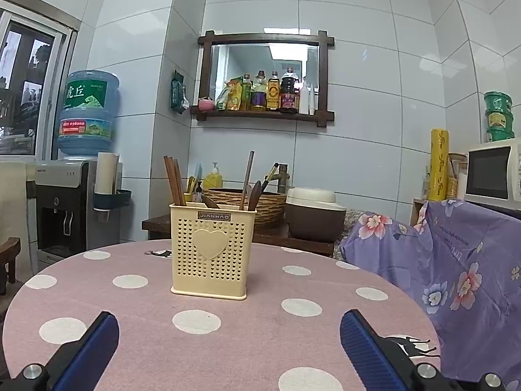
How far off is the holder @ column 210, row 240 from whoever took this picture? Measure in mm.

About 457 millimeters.

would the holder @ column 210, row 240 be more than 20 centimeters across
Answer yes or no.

no

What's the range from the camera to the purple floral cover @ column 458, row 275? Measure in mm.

It's 714 millimeters away.

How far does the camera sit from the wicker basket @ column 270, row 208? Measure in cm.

Its depth is about 111.6 centimeters.

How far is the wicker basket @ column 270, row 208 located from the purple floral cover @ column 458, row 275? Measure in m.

Around 0.790 meters, point to point.

